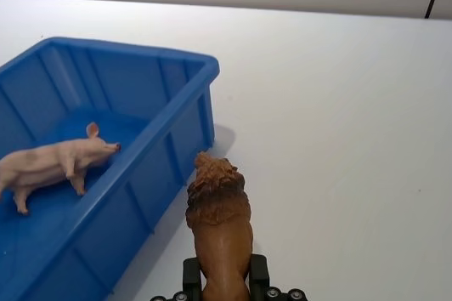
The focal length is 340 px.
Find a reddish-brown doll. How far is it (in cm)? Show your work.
Position in the image: (218, 224)
Edge pixels: (195, 246), (252, 241)
Size in pixels = sqrt((252 - 195)^2 + (246 - 241)^2) = 57 px
Real size ≈ 2.9 cm
Depth = focal length * real size / size in pixels = 340 * 2.9 / 57 = 17.3 cm
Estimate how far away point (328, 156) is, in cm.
27.0
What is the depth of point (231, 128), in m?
0.306
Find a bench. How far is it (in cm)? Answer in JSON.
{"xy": [353, 132], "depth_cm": 28.7}
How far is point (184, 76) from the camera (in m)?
0.265
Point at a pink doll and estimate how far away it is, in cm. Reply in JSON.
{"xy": [51, 162], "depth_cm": 25.3}
